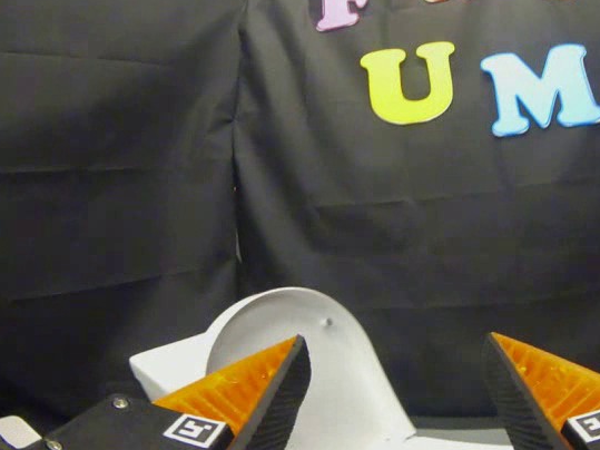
Q: The point at (414, 262) or the point at (248, 244): which one is farther away from the camera?
A: the point at (248, 244)
Q: What's the depth to the point at (357, 307)?
A: 1.21 m
Q: How far does the point at (379, 335) lie from the point of view of this shot?
A: 1.18 m
Q: From the point at (357, 307), how far is the point at (282, 145)?
A: 0.69 m
